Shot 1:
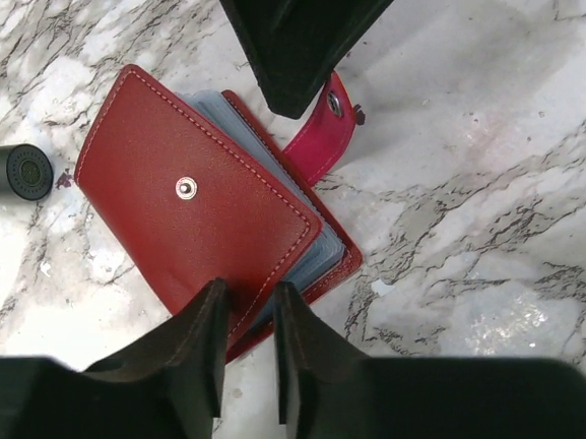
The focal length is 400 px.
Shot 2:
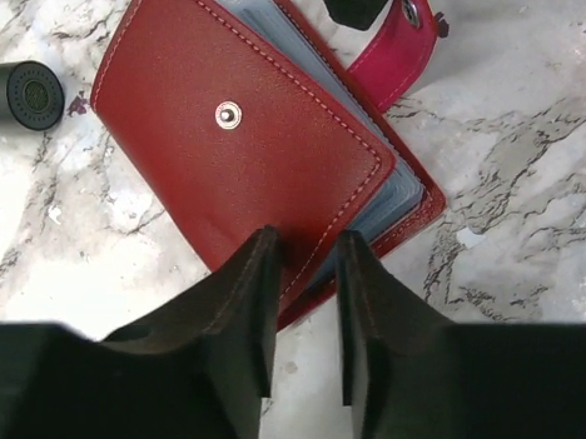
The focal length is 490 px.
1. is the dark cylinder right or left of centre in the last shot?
left
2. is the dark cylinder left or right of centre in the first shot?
left
